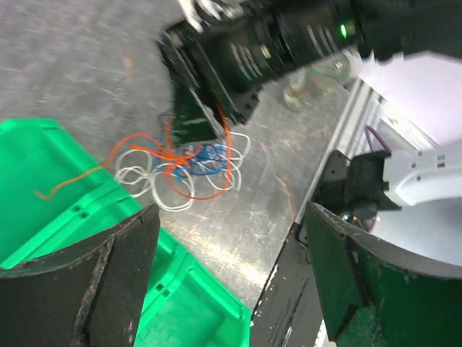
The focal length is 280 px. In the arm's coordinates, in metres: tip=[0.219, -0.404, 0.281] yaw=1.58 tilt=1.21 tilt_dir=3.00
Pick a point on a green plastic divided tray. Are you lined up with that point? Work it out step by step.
Green plastic divided tray: at (190, 311)
Going straight down, the gripper lands at: (167, 244)
Error right in the image ≈ 0.041 m
Error up in the image ≈ -0.085 m
Image right, in the arm's axes = (cos(yaw), sin(yaw)) = (cos(1.58), sin(1.58)) = (-0.009, 1.000)
Image up, in the arm's axes = (-sin(yaw), cos(yaw)) = (-1.000, -0.009)
Move = error right × image right + error up × image up = 0.041 × (-0.009, 1.000) + (-0.085) × (-1.000, -0.009) = (0.085, 0.042) m
Goal = tip + move = (0.219, -0.404) + (0.085, 0.042) = (0.304, -0.362) m
Length of the move = √(0.085² + 0.042²) = 0.095 m
Lined up (within 0.02 m)? 0.095 ≥ 0.02, so no
